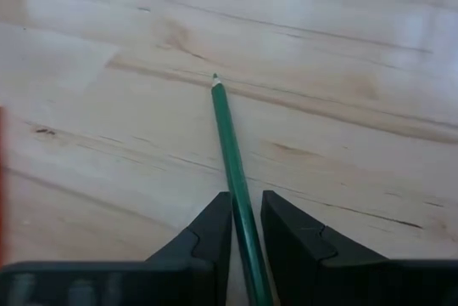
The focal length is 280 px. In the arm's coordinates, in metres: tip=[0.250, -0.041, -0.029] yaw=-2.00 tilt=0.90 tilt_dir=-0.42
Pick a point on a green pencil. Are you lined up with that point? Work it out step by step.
Green pencil: at (234, 184)
Where the gripper would land if lowered straight down: (246, 200)
Error right in the picture: about -0.005 m
Error up in the picture: about 0.006 m
Picture right, in the arm's axes = (cos(yaw), sin(yaw)) = (cos(-2.00), sin(-2.00)) = (-0.416, -0.909)
Picture up, in the arm's axes = (-sin(yaw), cos(yaw)) = (0.909, -0.416)
Move = error right * picture right + error up * picture up = -0.005 * (-0.416, -0.909) + 0.006 * (0.909, -0.416) = (0.008, 0.002) m
Goal = tip + move = (0.250, -0.041) + (0.008, 0.002) = (0.258, -0.039) m
Distance to move = sqrt(0.008^2 + 0.002^2) = 0.008 m
Lined up (within 0.02 m)? 0.008 < 0.02, so yes
